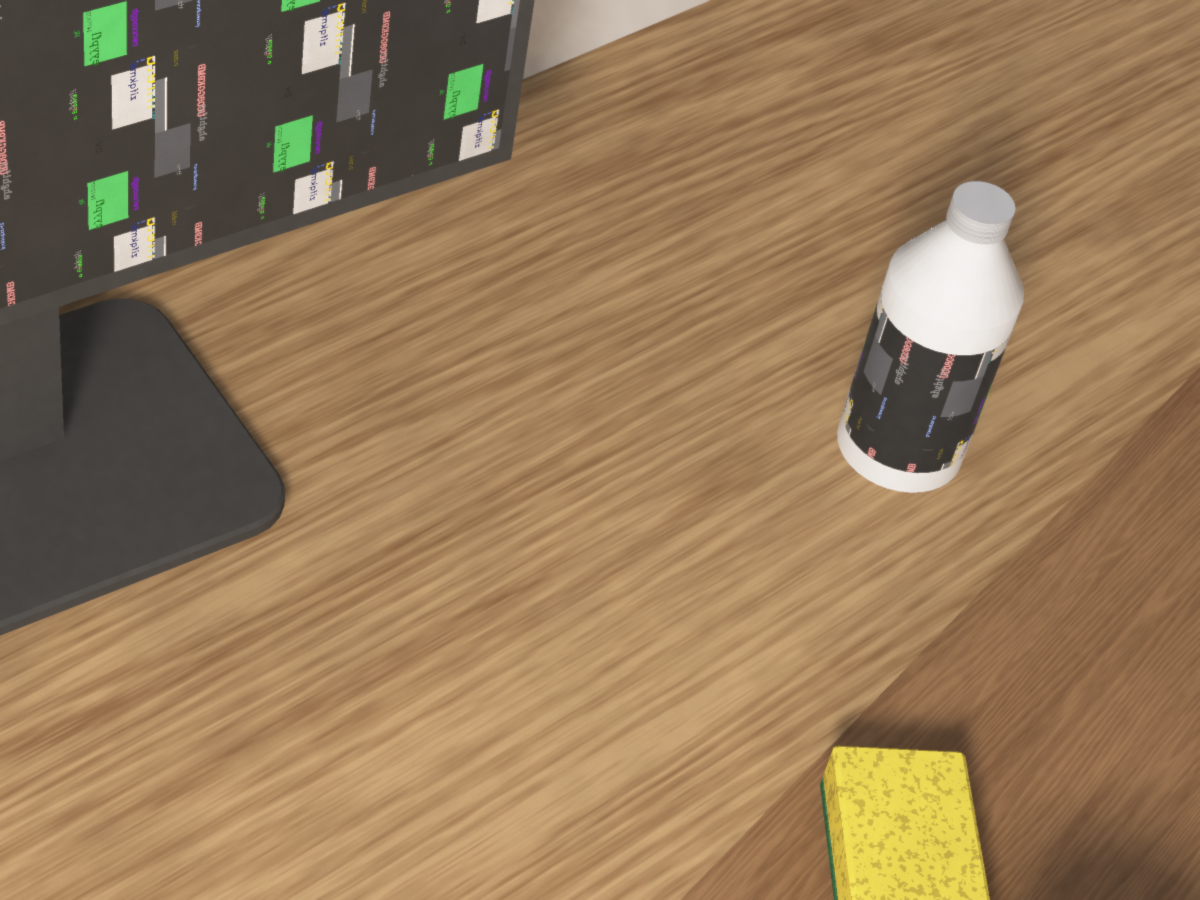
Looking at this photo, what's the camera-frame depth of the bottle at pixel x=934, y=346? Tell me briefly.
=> It's about 1.130 metres away.
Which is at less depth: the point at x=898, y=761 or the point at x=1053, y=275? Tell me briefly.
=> the point at x=898, y=761
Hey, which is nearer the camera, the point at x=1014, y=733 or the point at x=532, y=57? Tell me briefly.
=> The point at x=1014, y=733 sits closer.
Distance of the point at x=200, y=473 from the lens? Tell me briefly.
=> I'd say 1.134 metres.
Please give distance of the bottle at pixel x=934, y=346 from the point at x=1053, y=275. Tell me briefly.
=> Just about 0.233 metres.
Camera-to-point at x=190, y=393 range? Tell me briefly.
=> 1.168 metres from the camera.
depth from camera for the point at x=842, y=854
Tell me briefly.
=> I'd say 1.021 metres.
